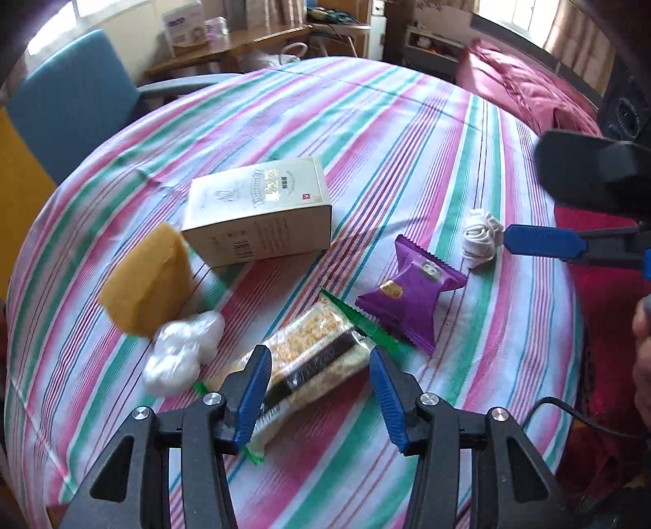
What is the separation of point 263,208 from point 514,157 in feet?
1.21

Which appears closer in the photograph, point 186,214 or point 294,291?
point 186,214

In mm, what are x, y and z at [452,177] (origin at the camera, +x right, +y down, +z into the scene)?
(142, -114, 222)

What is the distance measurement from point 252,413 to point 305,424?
7.1 centimetres

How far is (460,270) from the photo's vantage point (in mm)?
177

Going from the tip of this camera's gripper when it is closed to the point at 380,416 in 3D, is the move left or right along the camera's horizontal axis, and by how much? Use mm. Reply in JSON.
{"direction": "right", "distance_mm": 38}

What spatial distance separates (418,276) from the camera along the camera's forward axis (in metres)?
0.14

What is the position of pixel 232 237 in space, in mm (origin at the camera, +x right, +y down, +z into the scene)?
(-57, -31, 155)

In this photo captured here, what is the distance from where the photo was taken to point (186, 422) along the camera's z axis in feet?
0.20

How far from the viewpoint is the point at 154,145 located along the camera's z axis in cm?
23.1

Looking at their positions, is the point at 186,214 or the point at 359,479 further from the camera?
the point at 186,214

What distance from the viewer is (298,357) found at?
13.2 centimetres

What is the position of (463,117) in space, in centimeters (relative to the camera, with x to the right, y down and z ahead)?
(23.4, -27.1, 28.9)

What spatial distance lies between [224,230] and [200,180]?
5.1 centimetres

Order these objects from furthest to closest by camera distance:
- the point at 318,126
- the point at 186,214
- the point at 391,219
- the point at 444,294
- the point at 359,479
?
the point at 318,126 → the point at 391,219 → the point at 444,294 → the point at 186,214 → the point at 359,479

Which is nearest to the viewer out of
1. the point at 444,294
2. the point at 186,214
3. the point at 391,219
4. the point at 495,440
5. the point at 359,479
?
the point at 495,440

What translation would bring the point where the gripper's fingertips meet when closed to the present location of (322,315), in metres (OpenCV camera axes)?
(0.002, -0.016, 0.015)

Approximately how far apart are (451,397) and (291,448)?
0.358 ft

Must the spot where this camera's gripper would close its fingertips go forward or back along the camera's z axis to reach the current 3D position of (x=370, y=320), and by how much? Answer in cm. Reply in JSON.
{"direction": "forward", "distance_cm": 3.1}

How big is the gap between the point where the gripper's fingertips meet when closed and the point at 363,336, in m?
0.03

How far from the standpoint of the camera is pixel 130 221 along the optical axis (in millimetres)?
203

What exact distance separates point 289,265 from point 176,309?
91mm

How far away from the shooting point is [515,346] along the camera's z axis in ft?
0.48

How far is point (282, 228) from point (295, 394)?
10.0 centimetres

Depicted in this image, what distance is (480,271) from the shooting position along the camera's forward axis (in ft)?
0.58

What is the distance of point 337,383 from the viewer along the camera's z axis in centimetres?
12.9
